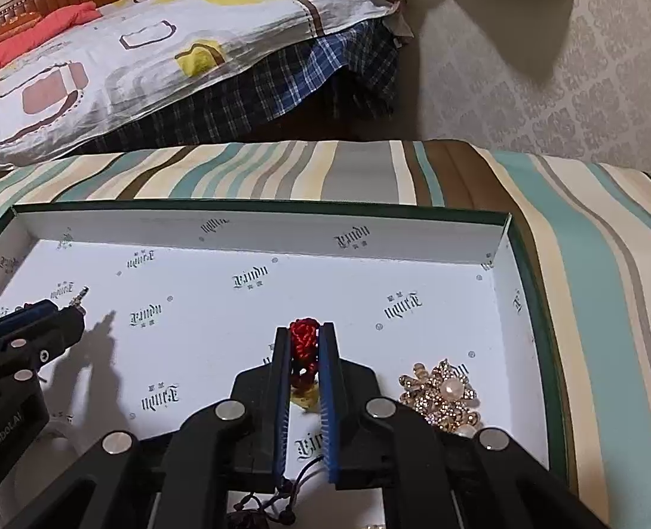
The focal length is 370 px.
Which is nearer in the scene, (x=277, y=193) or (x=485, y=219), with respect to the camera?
(x=485, y=219)

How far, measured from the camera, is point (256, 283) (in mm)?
181

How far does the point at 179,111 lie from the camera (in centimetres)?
53.5

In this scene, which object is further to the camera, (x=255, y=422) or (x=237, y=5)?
(x=237, y=5)

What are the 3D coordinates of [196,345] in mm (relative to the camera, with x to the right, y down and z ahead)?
(-59, 38, 159)

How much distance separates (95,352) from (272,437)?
13.5 centimetres

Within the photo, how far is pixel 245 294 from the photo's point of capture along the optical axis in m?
0.177

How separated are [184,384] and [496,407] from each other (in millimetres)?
133

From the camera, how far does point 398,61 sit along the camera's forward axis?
0.769 meters

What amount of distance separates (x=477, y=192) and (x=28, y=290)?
30.5 centimetres

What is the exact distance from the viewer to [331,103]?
29.79 inches

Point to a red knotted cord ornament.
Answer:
[302, 345]

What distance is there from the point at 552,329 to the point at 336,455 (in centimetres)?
9.9

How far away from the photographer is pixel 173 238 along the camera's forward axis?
19.5cm

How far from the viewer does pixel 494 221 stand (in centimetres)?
15.8

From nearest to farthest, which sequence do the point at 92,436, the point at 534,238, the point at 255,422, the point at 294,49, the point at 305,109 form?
the point at 255,422, the point at 92,436, the point at 534,238, the point at 294,49, the point at 305,109

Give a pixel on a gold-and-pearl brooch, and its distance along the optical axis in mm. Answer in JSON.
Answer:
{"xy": [439, 391], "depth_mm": 135}

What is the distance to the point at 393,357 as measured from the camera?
151 millimetres

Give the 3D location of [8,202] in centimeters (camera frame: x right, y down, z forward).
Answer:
(-31.9, -5.9, 26.2)
